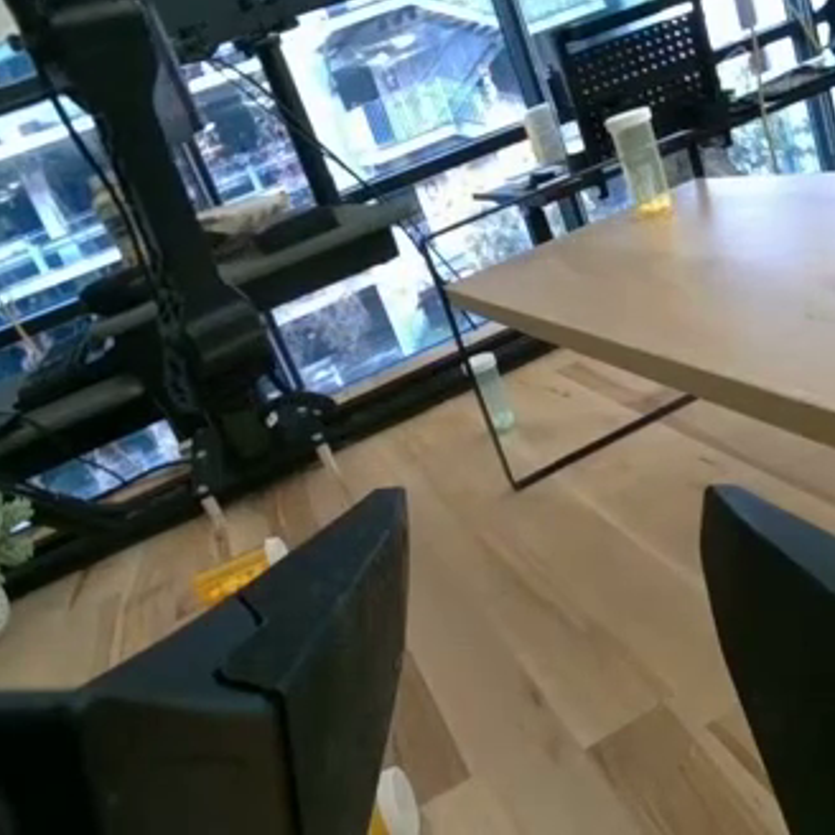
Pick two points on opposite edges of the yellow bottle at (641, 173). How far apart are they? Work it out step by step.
Physical size ≈ 6.1 cm
Edge pixels: (626, 113), (651, 211)
Apparent size = √((651 - 626)² + (211 - 113)²) = 101 px
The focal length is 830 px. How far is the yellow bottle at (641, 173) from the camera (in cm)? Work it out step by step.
Depth = focal length × physical size / apparent size = 830 × 6.1 / 101 = 50.1 cm
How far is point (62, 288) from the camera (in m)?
3.519
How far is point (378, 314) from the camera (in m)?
3.205
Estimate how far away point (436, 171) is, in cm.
365.9
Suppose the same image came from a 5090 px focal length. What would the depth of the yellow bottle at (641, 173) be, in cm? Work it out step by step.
Depth = focal length × physical size / apparent size = 5090 × 6.1 / 101 = 307.4 cm
